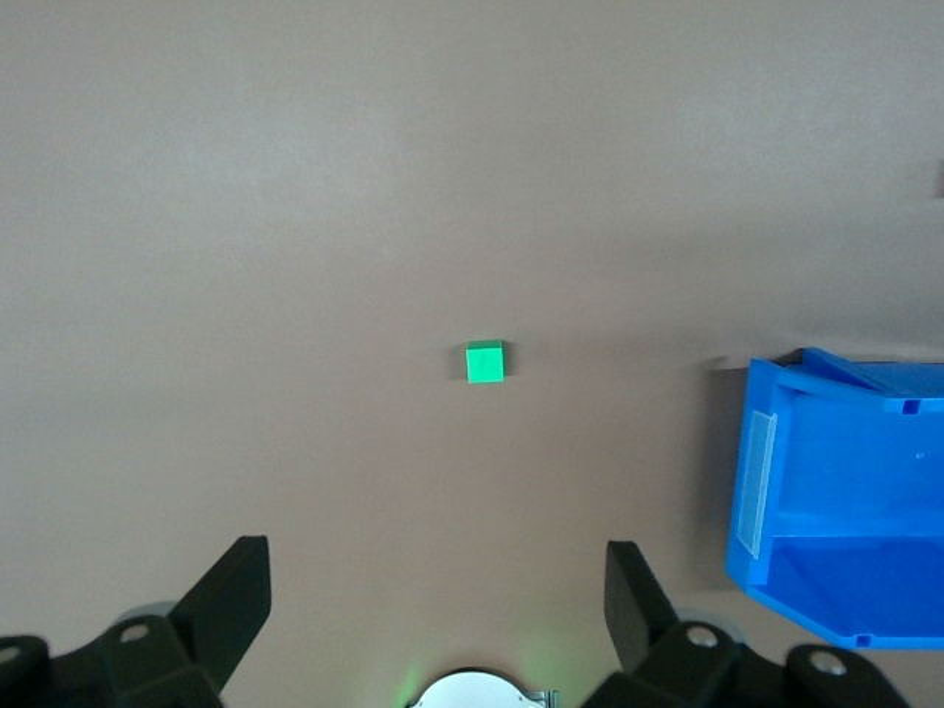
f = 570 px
need width of the green cube
Reply in plain English.
=> The width across the green cube works out to 1.4 inches.
